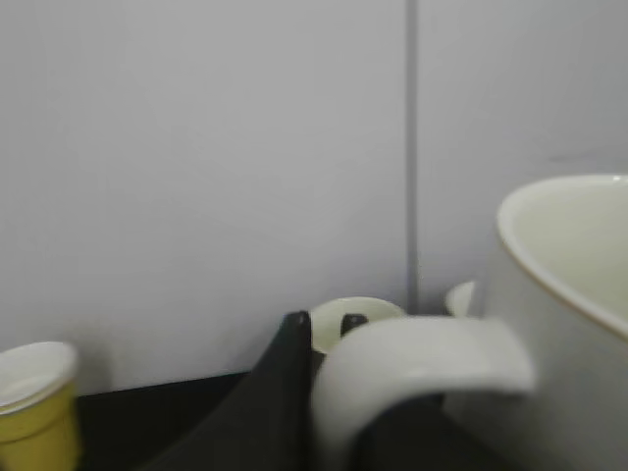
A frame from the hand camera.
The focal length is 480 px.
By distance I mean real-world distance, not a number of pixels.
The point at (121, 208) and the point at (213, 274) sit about one hundred fourteen millimetres from each other.
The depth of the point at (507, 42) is four hundred seventy millimetres.
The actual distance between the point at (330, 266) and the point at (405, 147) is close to one hundred fifty millimetres.
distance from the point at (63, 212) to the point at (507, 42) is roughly four hundred sixty-three millimetres
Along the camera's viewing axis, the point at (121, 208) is four hundred eighty-two millimetres out.
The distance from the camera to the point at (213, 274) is five hundred fourteen millimetres.
